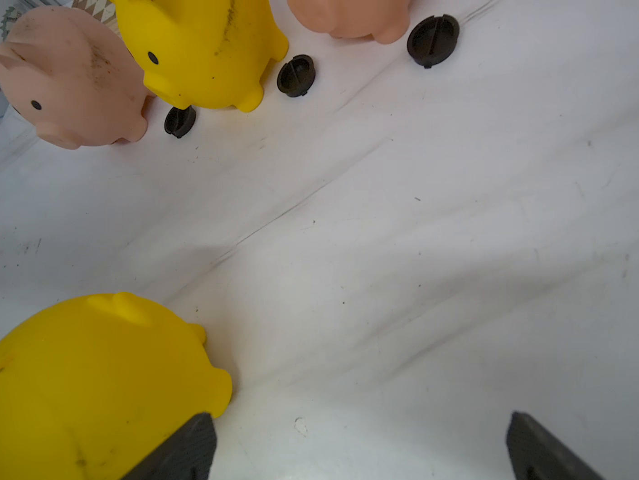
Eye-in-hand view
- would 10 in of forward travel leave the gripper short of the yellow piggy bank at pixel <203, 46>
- no
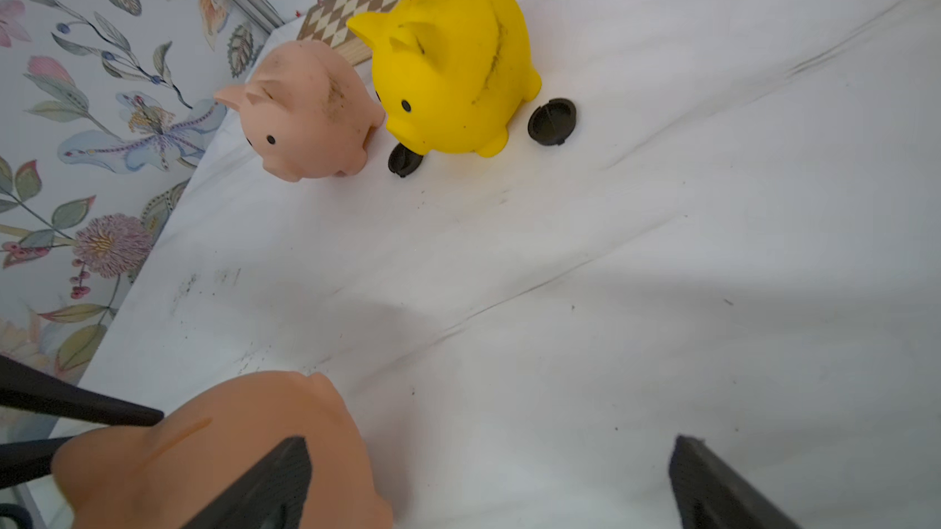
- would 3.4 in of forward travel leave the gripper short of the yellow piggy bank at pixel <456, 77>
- yes
